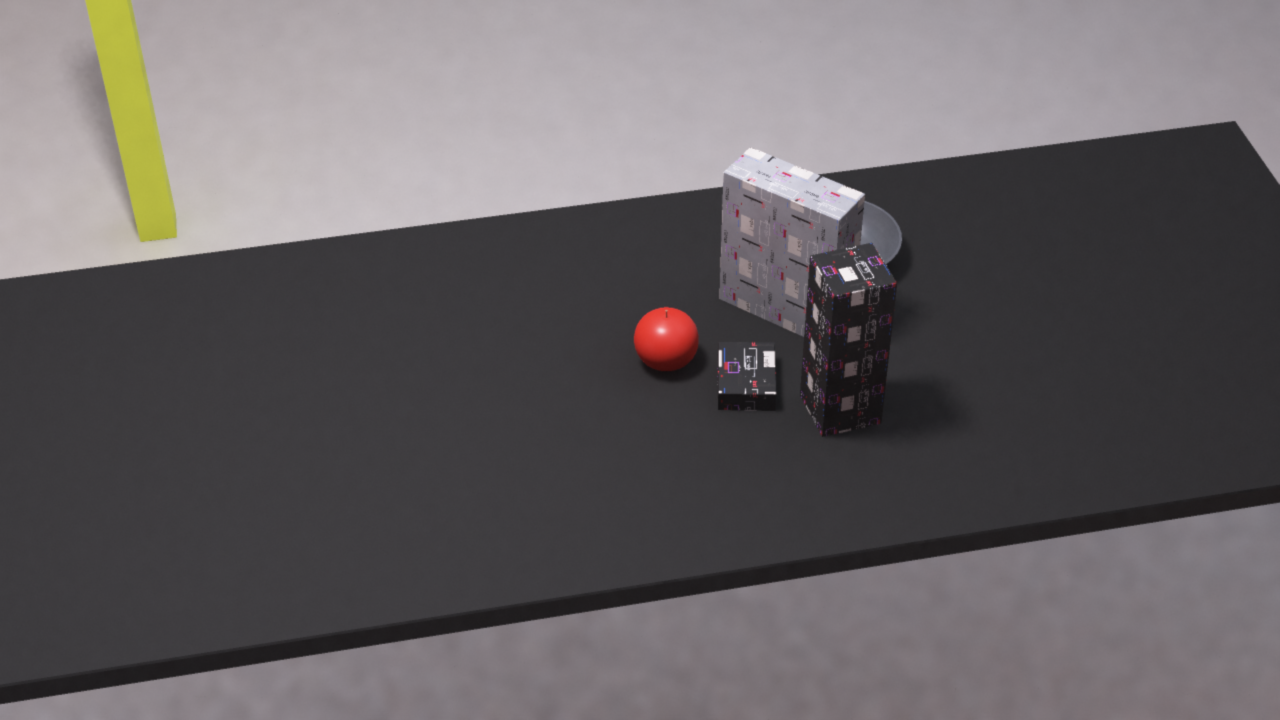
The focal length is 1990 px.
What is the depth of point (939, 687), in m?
3.031
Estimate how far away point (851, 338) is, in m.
2.116
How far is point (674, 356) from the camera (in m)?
2.246
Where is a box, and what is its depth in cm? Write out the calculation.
Position in the image: (847, 338)
Opposite edges: (804, 336), (889, 343)
Apparent size = sqrt((889 - 804)^2 + (343 - 336)^2) = 85 px
Actual size: about 9.5 cm
Depth = focal length * actual size / apparent size = 1990 * 9.5 / 85 = 222.4 cm
